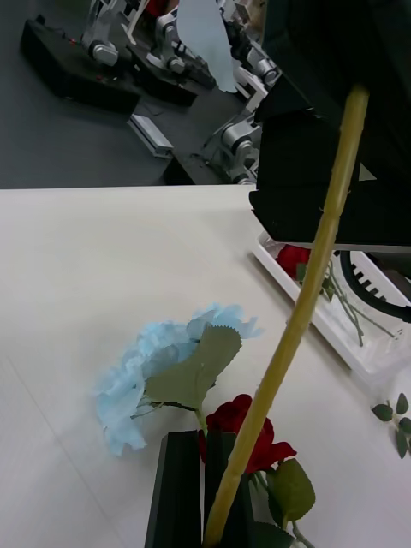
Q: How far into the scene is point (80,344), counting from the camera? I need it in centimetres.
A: It's 34.8 cm away.
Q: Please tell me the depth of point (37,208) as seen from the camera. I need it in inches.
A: That's 17.1 in.
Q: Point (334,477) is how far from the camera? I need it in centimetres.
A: Roughly 43.6 cm.
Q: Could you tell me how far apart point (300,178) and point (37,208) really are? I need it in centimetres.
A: Roughly 40.7 cm.
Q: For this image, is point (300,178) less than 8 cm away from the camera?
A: nope
